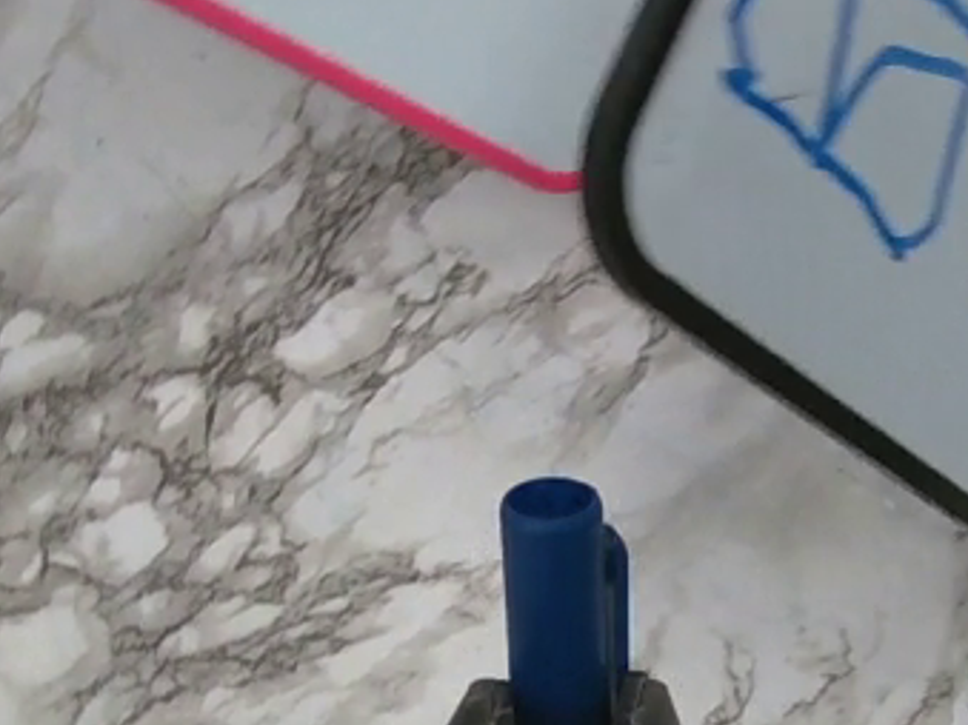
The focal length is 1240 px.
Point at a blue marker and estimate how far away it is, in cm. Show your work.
Pixel: (566, 563)
Opposite edges: (510, 652), (627, 645)
Apparent size = √((627 − 510)² + (652 − 645)²) = 117 px
Actual size ≈ 1.3 cm
Depth = focal length × actual size ÷ apparent size = 1240 × 1.3 ÷ 117 = 13.8 cm
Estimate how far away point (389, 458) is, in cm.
37.0
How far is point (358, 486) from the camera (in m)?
0.370
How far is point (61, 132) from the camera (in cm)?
40.1
